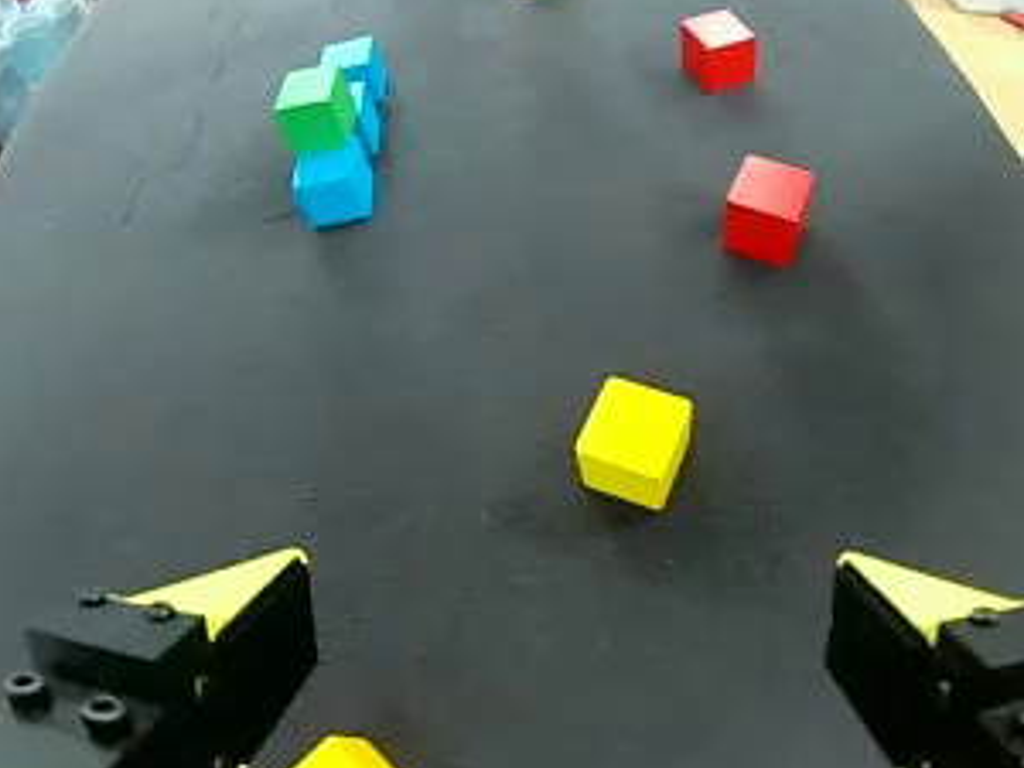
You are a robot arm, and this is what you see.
To grasp the yellow cube at pixel [629, 448], the gripper must open about 3.3 cm.
Comparing the yellow cube at pixel [629, 448] and the blue cube at pixel [336, 182], the smaller distance from the camera belongs to the yellow cube.
